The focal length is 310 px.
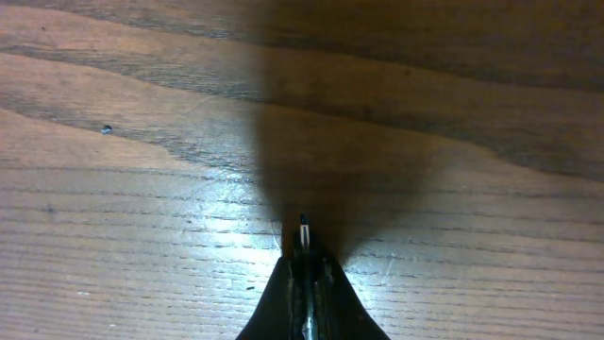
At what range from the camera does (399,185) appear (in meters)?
0.082

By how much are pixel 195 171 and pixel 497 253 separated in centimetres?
8.9

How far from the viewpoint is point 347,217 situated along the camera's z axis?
0.087 metres

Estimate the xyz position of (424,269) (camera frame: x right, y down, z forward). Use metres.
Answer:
(0.038, 0.030, 0.092)

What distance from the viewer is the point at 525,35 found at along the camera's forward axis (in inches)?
2.56

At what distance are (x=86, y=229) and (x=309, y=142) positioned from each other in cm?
7.8

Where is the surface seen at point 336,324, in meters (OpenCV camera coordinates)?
(0.007, 0.030, 0.060)

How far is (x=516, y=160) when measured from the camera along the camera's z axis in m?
0.076

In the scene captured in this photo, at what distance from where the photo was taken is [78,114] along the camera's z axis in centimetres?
8.2

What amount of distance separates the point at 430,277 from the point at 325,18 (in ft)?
0.259

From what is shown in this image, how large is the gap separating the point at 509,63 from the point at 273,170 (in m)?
0.061

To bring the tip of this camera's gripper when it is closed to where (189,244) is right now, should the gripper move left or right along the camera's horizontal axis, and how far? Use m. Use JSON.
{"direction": "left", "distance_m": 0.035}

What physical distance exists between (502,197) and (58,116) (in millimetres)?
122

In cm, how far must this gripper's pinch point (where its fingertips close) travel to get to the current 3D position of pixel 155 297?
5.3

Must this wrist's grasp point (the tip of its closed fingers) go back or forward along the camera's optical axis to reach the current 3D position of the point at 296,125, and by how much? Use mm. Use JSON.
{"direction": "back", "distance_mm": 17}

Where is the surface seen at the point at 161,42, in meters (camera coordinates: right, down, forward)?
(-0.033, -0.030, 0.073)

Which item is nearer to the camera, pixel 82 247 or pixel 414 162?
pixel 414 162

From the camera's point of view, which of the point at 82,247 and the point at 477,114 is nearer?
the point at 477,114

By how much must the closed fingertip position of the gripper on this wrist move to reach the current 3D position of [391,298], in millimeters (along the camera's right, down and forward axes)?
(30, 7, 3)

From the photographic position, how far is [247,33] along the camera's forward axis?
0.070 meters

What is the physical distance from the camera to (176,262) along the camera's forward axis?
0.328ft

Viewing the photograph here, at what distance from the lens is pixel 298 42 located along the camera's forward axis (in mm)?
70

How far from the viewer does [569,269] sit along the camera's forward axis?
0.287 ft

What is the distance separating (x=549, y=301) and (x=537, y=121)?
0.060m
